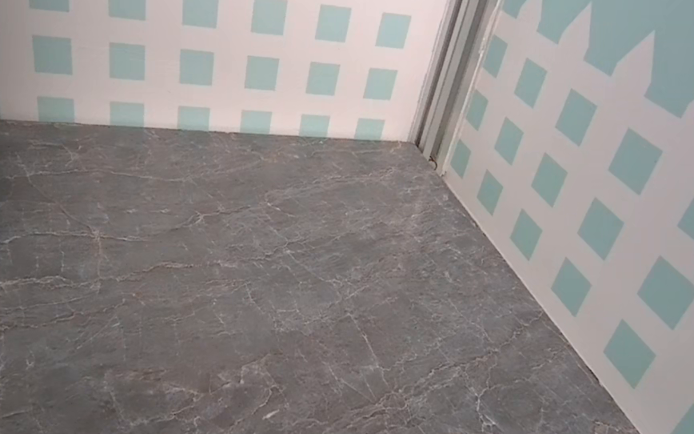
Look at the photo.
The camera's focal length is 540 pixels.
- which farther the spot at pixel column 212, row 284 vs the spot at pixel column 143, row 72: spot at pixel column 143, row 72
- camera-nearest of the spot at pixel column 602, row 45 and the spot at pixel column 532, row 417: spot at pixel column 532, row 417
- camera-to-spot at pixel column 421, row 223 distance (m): 0.421
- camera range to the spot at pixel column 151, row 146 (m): 0.418
